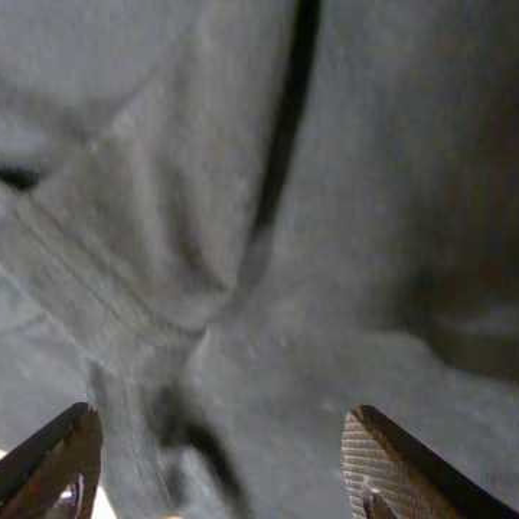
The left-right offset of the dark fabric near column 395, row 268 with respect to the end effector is 2in right.
